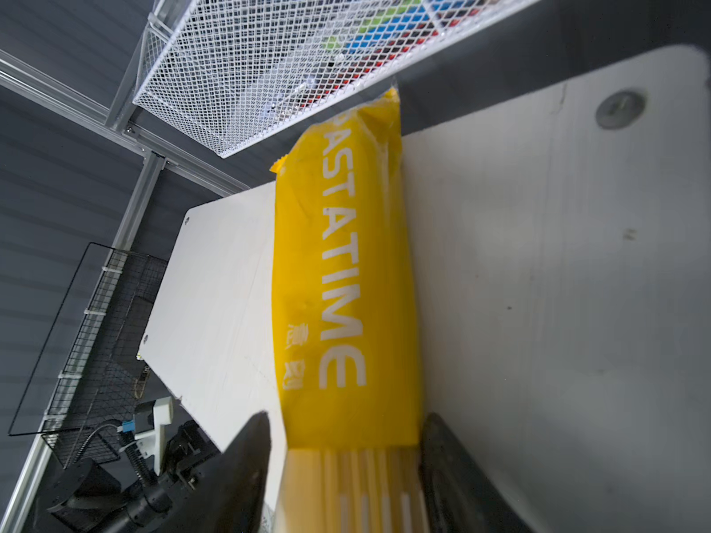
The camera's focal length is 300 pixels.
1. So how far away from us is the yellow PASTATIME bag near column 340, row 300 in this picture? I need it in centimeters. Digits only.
10.5
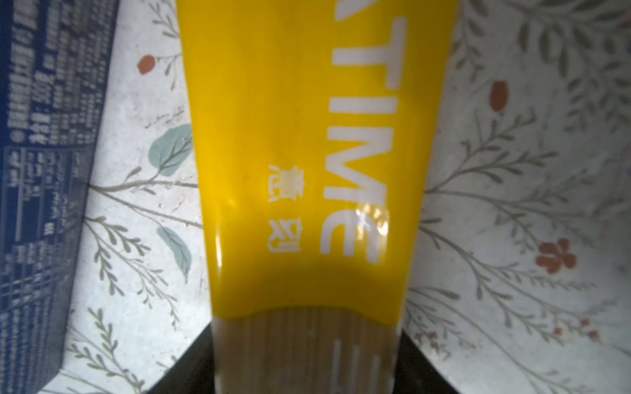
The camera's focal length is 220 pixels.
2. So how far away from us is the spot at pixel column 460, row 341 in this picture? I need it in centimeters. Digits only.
9.6
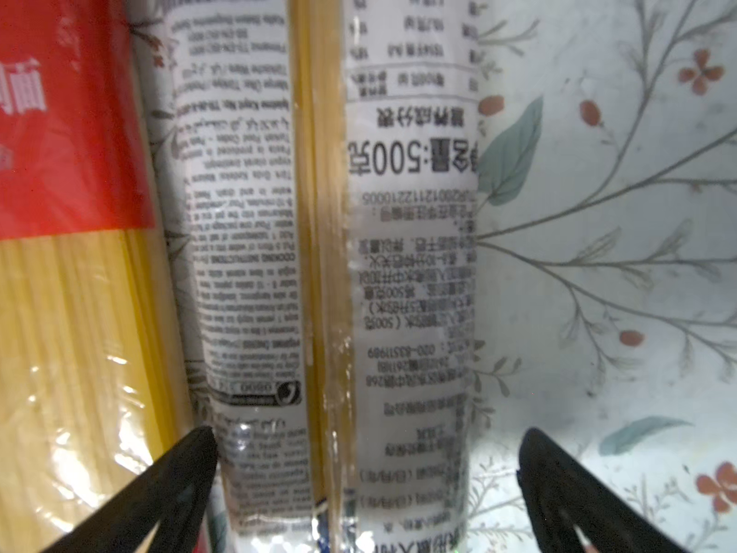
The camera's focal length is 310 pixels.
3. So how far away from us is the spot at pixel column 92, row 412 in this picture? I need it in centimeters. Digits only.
9.4
